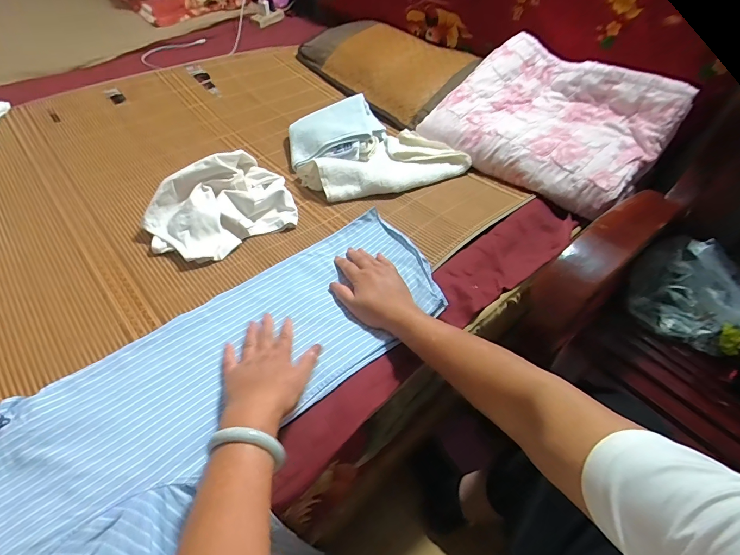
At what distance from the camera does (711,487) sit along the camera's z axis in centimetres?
23.8

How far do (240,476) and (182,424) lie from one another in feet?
0.50

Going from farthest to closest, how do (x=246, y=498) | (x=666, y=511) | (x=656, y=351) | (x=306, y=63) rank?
(x=306, y=63)
(x=656, y=351)
(x=246, y=498)
(x=666, y=511)

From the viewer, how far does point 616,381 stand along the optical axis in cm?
63.0

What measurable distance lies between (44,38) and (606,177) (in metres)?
1.77

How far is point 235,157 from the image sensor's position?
2.276 ft

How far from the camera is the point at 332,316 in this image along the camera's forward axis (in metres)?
0.57

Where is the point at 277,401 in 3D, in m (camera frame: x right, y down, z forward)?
(-0.099, 0.133, 0.416)

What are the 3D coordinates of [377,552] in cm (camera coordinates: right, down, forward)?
(1.3, 50.5, 71.2)

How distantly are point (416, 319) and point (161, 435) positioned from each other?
0.33 meters

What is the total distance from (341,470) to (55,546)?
0.31m

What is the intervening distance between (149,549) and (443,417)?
58.0 cm

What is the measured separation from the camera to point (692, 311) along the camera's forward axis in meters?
0.74

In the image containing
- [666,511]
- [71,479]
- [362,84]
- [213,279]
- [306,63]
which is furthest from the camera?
[306,63]

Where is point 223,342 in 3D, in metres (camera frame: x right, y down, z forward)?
(-0.199, 0.089, 0.528)

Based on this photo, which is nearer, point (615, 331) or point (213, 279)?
point (213, 279)

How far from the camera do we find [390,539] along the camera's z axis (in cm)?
72.3

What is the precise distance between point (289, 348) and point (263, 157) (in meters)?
0.55

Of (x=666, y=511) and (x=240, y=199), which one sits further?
(x=240, y=199)

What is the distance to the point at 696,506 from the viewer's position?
234mm

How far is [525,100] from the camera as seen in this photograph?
892 millimetres

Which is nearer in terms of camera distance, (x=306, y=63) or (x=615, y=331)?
(x=615, y=331)

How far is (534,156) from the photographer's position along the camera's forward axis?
2.502 ft
